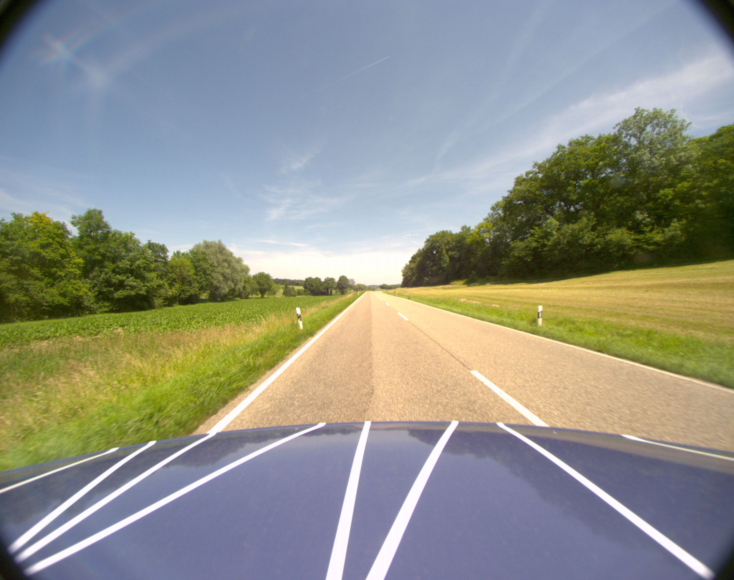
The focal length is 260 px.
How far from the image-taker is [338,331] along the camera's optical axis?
1042 cm

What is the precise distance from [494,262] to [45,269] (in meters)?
85.6

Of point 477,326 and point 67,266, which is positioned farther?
point 67,266

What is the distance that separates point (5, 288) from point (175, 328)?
28.4 metres

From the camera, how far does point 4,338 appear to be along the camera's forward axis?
16.9 meters

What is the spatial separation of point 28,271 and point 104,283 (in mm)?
10490

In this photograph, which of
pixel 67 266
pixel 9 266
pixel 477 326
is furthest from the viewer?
pixel 67 266

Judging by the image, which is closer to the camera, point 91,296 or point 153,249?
point 91,296

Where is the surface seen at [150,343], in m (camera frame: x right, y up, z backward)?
(-8.76, -2.05, -10.34)

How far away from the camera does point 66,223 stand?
37.5m

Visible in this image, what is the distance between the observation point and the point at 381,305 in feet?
79.3

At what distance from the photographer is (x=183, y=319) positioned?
87.0ft

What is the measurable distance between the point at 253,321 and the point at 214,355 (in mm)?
14802

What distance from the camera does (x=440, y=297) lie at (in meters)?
30.9

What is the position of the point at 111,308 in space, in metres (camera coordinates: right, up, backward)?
(-46.51, -2.90, -46.67)

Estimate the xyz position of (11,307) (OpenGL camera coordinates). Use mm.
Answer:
(-43655, -1763, -31497)

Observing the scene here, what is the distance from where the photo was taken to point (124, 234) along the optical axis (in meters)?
53.0

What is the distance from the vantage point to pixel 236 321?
2357cm

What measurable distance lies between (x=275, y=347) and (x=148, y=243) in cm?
7581

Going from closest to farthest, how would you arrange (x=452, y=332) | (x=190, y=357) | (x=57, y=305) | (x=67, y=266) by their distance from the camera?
1. (x=190, y=357)
2. (x=452, y=332)
3. (x=57, y=305)
4. (x=67, y=266)

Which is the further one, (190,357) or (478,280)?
(478,280)

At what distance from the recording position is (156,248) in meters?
62.4

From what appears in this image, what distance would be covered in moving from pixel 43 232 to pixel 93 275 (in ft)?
30.8
